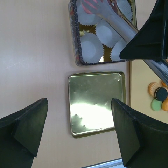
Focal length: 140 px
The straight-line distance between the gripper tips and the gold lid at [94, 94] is twenty-four centimetres.
